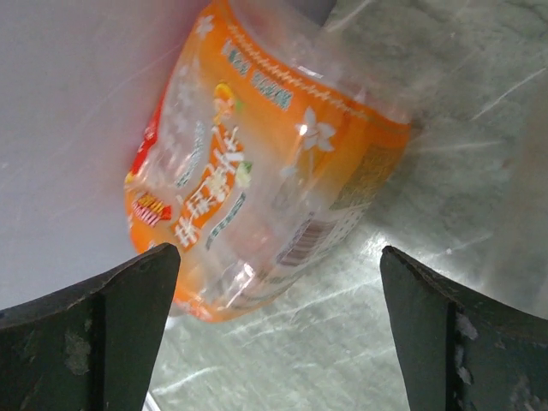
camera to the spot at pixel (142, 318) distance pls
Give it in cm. Approximately 11.4 cm
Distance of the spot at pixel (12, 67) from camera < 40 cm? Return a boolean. True
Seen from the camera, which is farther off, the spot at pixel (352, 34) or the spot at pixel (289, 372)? The spot at pixel (289, 372)
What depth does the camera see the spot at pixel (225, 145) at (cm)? Approximately 15.8 cm
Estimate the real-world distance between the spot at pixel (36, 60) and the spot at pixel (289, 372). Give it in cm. Approximately 21.6 cm
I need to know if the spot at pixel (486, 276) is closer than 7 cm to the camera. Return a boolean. False
